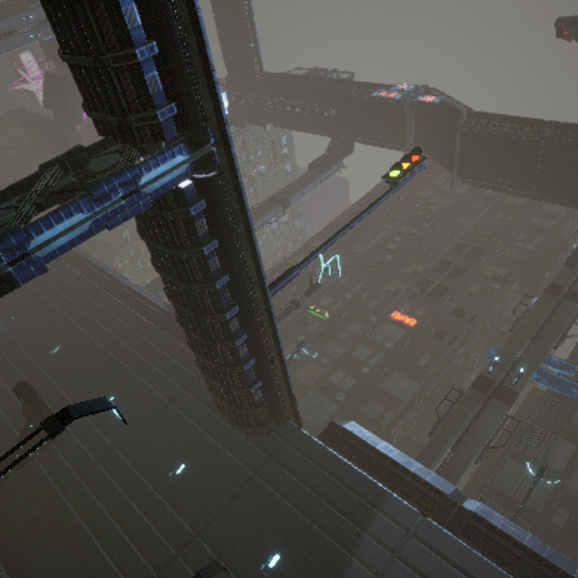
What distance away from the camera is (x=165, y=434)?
70.2ft

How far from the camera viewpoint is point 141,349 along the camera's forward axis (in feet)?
84.3

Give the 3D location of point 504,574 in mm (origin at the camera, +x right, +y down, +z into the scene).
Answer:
(6905, 9200, 15135)

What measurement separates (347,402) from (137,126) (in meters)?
25.4

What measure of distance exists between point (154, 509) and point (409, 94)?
35.9 m

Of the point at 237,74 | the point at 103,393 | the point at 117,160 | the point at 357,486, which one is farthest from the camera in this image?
the point at 237,74

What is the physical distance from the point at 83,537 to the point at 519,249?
41.5m

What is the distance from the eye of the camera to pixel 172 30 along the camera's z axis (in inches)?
422

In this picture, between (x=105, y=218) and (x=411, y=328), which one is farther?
(x=411, y=328)

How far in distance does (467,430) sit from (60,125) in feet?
189

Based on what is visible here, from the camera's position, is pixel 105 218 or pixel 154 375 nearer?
pixel 105 218

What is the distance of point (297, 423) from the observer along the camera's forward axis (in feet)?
68.4

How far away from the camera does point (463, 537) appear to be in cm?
1666

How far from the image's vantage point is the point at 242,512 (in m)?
18.1

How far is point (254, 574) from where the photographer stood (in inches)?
642

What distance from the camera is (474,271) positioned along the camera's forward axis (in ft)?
139

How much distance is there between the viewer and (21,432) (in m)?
20.7

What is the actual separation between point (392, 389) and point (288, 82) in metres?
33.3

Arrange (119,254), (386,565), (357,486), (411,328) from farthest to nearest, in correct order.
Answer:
(119,254)
(411,328)
(357,486)
(386,565)

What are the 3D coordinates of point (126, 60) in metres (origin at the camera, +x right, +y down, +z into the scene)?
(-3.57, -4.98, 10.50)

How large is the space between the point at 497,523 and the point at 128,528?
13.9 m

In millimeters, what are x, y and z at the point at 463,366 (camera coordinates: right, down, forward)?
(14293, 6524, 39649)

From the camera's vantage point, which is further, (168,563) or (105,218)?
(168,563)
